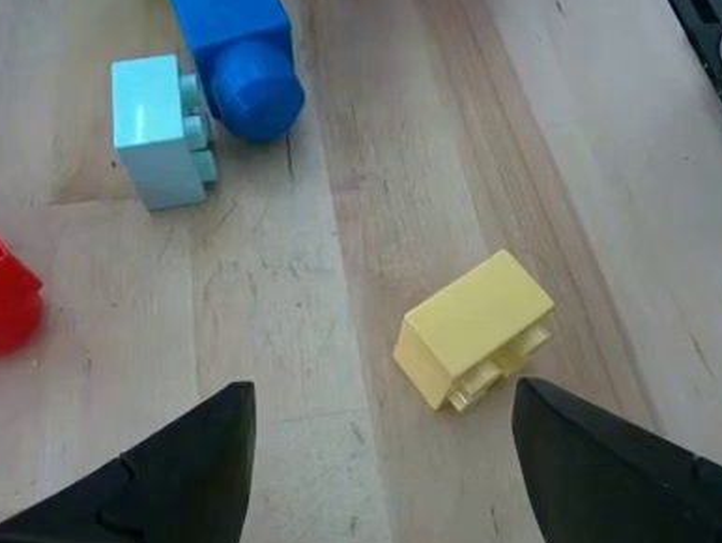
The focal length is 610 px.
**To swap the square blue plastic brick at x=227, y=4 and the yellow brick at x=472, y=336, which way should someone at the camera slide the yellow brick at x=472, y=336, left or right?**
left

**Which one, the yellow brick at x=472, y=336 or the square blue plastic brick at x=227, y=4, is not the rightmost of the two?**
the square blue plastic brick

